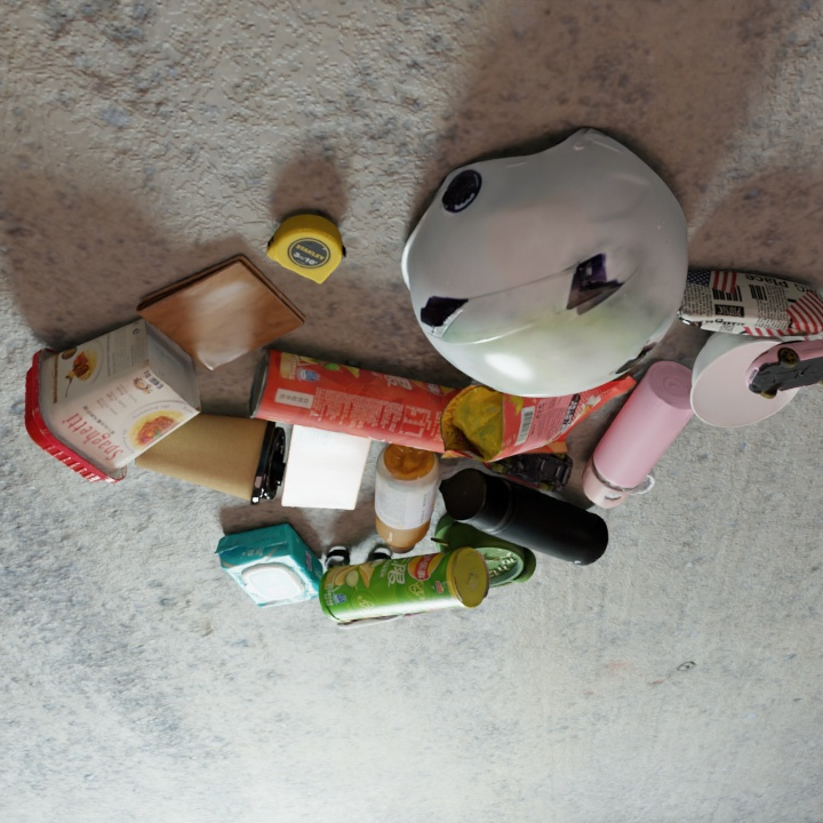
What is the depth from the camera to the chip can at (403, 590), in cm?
126.4
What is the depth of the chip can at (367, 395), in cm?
104.0
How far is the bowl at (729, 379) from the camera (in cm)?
105.3
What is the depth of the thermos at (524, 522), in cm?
121.6
